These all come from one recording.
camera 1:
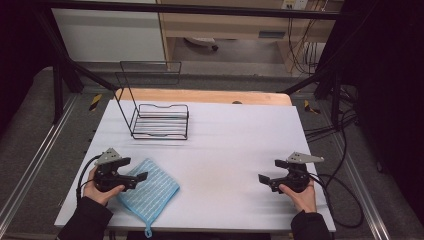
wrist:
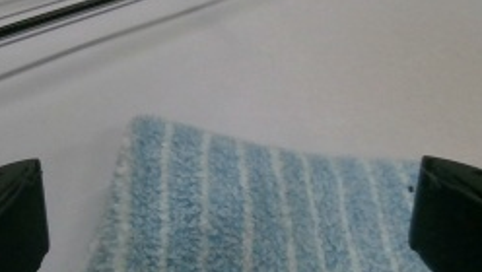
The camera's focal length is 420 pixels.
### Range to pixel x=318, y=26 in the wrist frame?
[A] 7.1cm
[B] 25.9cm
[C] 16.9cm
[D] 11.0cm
[B]

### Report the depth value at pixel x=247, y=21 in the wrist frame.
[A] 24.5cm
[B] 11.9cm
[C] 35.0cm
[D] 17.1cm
[A]

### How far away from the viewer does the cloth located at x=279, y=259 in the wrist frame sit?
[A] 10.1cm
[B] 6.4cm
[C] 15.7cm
[C]

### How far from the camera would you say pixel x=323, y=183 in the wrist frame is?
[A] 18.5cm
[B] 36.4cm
[A]

